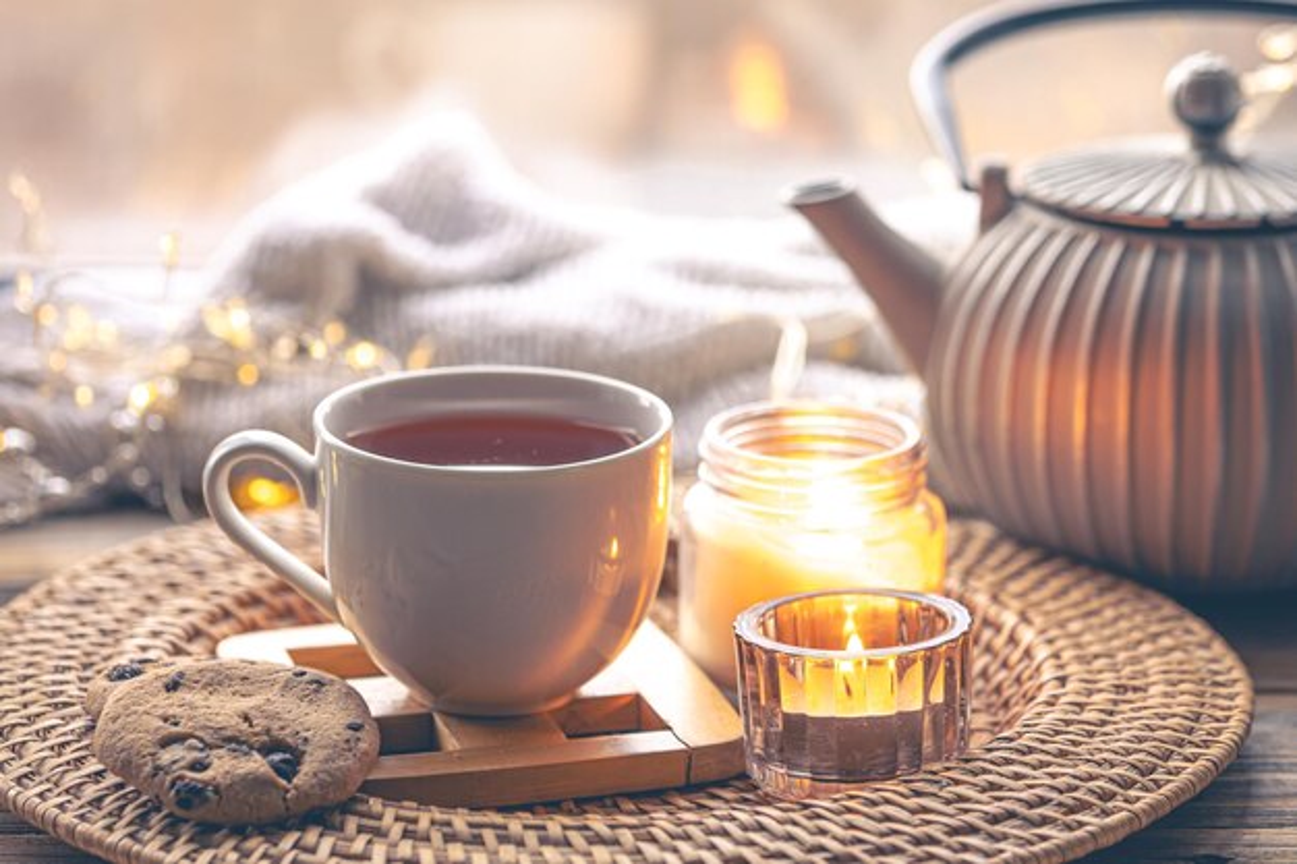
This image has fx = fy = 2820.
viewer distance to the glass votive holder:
656 millimetres
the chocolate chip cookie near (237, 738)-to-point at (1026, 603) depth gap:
129 millimetres
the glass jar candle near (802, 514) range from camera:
728 millimetres
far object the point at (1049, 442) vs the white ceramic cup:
the point at (1049, 442)
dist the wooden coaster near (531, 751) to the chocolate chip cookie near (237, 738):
73 millimetres
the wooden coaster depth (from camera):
669 millimetres
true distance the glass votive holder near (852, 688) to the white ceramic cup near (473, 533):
95 millimetres
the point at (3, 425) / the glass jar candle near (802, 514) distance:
322 millimetres
